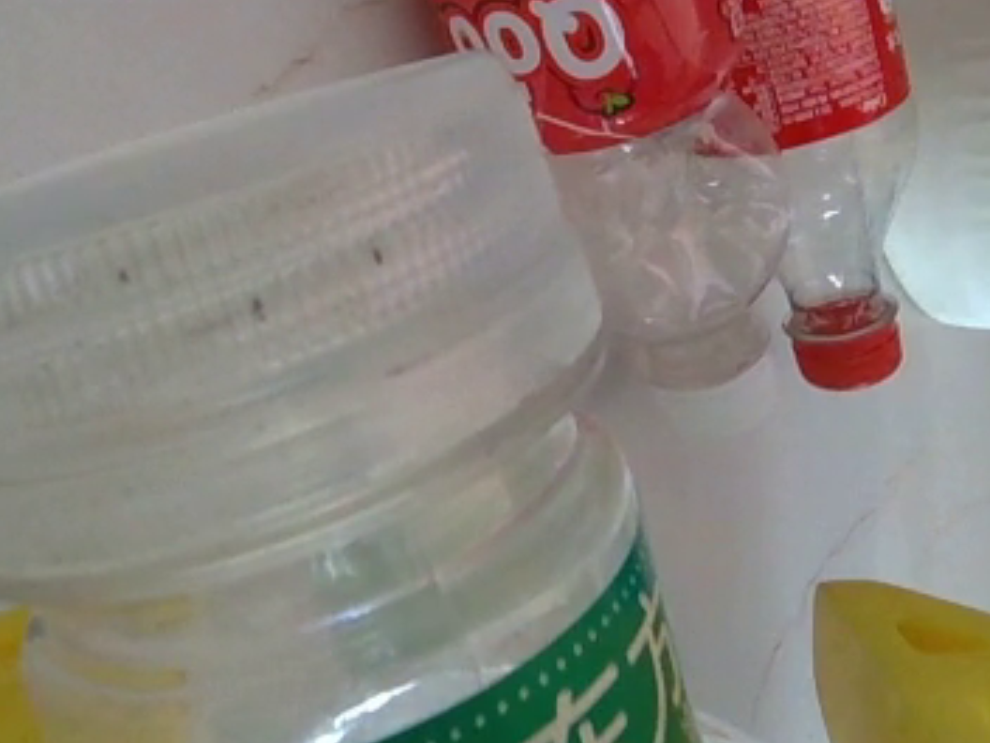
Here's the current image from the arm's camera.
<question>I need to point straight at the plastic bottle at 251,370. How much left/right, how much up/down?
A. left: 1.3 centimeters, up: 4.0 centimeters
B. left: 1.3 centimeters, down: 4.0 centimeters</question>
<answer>A</answer>
